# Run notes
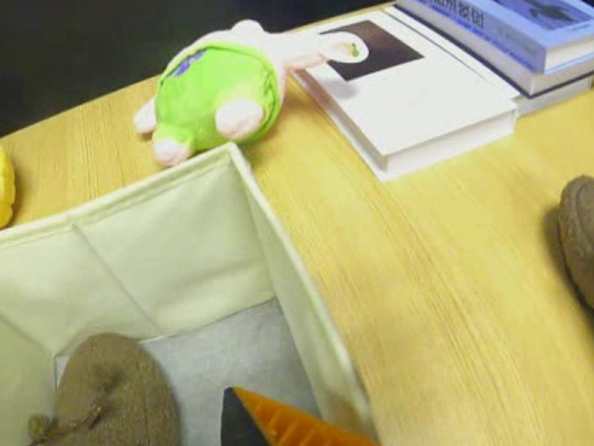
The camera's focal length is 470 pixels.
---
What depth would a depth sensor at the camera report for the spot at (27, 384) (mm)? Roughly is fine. 265 mm
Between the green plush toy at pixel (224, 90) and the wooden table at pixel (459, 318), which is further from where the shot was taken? The green plush toy
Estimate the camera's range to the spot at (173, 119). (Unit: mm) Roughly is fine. 424 mm
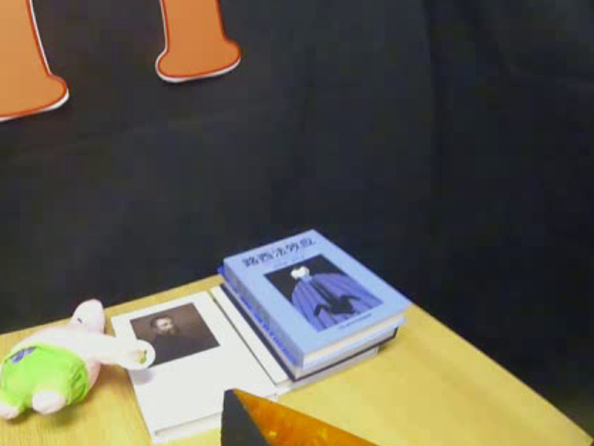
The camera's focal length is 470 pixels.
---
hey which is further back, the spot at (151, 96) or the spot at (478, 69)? The spot at (478, 69)
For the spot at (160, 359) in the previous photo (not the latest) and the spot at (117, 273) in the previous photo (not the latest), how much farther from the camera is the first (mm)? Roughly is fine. 57 mm
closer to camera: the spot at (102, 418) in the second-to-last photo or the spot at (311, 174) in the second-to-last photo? The spot at (102, 418) in the second-to-last photo
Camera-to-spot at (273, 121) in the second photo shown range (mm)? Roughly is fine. 873 mm
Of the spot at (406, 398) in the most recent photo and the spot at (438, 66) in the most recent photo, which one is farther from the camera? The spot at (438, 66) in the most recent photo
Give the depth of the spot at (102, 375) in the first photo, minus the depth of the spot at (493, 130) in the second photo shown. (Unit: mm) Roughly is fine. -669 mm
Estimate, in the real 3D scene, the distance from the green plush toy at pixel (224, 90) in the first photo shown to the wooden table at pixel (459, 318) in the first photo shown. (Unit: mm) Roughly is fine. 286 mm
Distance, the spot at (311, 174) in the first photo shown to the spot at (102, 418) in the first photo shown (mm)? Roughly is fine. 303 mm
